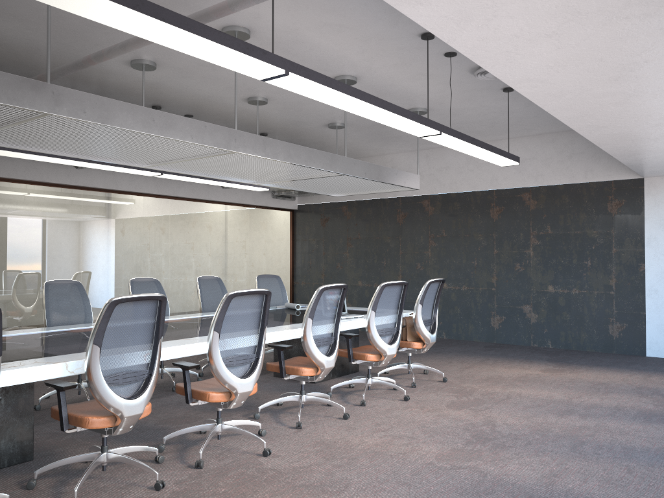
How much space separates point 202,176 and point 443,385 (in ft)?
11.5

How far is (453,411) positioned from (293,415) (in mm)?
1439

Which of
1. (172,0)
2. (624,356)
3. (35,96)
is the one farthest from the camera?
(624,356)

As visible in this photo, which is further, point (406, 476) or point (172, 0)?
point (172, 0)

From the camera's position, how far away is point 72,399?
5.61 m

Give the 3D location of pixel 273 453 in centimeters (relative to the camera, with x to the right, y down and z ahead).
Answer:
(-41, 144, 404)

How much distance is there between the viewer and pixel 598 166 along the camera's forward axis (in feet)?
28.2

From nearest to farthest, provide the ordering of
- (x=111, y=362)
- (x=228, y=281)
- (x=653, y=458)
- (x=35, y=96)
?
1. (x=111, y=362)
2. (x=35, y=96)
3. (x=653, y=458)
4. (x=228, y=281)

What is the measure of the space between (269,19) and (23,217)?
4958mm

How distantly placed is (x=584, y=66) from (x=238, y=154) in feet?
9.60

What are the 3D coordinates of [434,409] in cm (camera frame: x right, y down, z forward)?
(93, 146, 524)

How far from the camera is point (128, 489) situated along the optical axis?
3402 millimetres

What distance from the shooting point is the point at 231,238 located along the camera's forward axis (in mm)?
10779

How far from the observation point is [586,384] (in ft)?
20.7

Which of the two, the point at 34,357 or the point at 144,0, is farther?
the point at 34,357

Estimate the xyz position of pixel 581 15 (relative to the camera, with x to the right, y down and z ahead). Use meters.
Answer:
(1.21, -1.13, 2.79)

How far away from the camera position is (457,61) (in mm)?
5768

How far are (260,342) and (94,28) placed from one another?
10.1ft

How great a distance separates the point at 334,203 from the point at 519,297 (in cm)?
411

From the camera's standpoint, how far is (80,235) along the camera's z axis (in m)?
8.41

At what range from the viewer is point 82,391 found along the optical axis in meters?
5.95

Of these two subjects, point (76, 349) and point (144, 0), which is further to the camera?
point (76, 349)

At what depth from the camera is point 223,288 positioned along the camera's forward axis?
738cm
